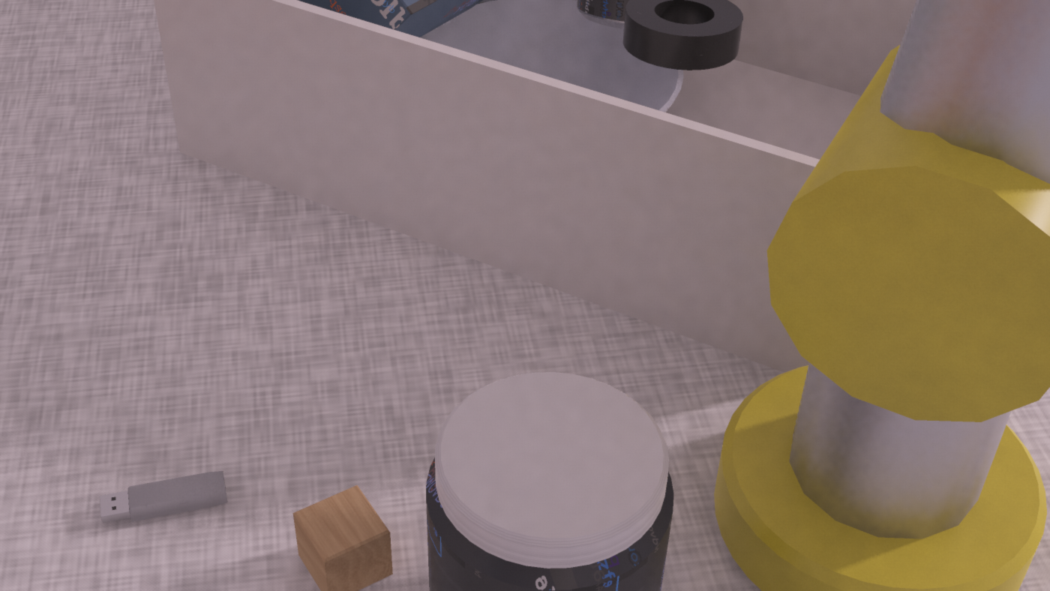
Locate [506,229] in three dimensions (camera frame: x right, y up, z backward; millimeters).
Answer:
(-9, 33, -688)

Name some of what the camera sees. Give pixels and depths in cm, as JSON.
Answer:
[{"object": "jar", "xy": [548, 490], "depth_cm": 44.8}, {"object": "block", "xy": [343, 542], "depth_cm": 53.3}]

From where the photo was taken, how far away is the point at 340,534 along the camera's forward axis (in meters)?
0.536

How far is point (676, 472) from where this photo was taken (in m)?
0.603

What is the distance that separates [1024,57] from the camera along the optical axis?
15.39 inches

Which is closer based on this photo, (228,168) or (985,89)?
(985,89)

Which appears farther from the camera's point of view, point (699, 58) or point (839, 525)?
point (699, 58)

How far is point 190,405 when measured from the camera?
627mm

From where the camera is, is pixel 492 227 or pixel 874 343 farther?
pixel 492 227

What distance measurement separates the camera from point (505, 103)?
0.639 m

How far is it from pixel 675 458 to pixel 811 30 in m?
0.338

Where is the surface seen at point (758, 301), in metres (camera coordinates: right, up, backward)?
(0.110, -0.003, -0.635)

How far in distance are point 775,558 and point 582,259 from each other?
0.199m

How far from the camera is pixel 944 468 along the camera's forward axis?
19.95 inches

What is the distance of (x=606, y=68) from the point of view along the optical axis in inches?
32.42

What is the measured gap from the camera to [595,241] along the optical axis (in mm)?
663

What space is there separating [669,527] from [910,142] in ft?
0.502

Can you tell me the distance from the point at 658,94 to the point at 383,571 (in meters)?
0.353
